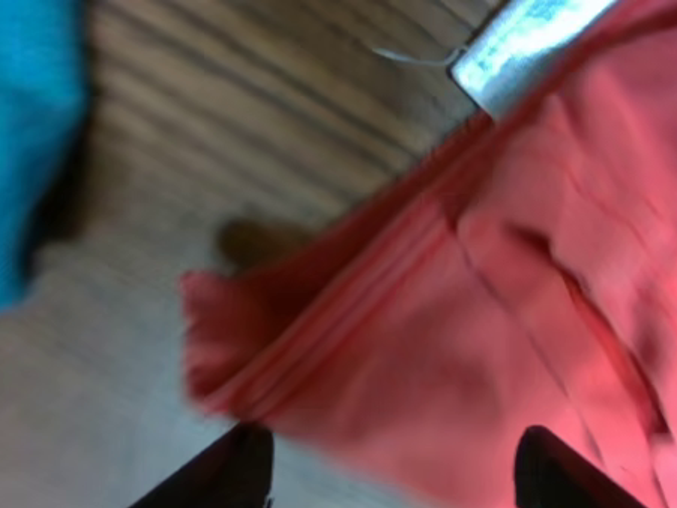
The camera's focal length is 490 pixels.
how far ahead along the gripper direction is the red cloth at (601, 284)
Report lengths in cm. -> 3.0 cm
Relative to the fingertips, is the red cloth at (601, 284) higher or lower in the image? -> Higher
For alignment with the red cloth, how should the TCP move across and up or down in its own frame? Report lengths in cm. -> Right 4.8 cm, up 2.0 cm
